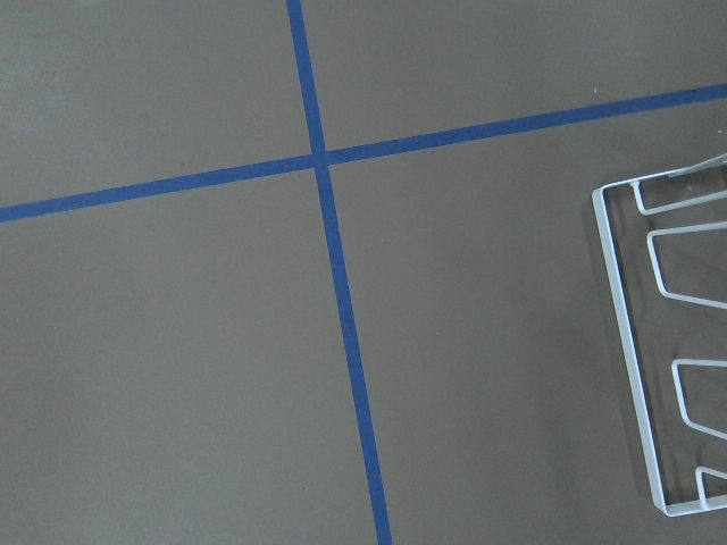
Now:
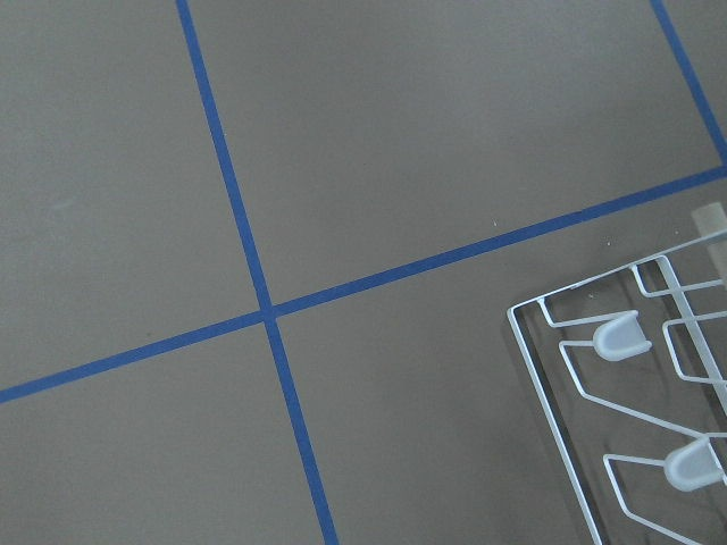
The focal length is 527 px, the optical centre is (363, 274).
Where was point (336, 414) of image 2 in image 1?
[385, 281]
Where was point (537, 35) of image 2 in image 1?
out of view
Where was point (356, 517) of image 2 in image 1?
[392, 391]
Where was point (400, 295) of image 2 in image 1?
[474, 158]
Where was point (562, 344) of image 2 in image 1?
[651, 234]
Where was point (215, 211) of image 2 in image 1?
[271, 31]
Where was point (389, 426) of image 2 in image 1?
[441, 300]
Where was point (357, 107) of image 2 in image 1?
out of view
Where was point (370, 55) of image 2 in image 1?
out of view
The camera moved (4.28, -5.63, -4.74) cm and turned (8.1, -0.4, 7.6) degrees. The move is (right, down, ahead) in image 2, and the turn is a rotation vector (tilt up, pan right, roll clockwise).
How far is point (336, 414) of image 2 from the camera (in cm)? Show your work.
In image 1: (385, 281)
Lens distortion: small
With the camera's turn undone = (385, 281) rotated by (-8.1, 0.4, -7.6) degrees = (395, 353)
Shift in y = 353 - 414 = -61 px
Pixels from centre = 353 - 274 = 79 px
Depth = (focal length * move down - pixels from centre * move ahead) / shift = (527 * (-5.63) - 79 * (-4.74)) / (-61) = (-2967.01 - (-374.46)) / (-61) = -2592.55 / (-61) = 42.5 cm
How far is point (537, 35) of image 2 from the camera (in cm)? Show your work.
In image 1: out of view, so can't triangulate
Estimated depth: about 46.1 cm
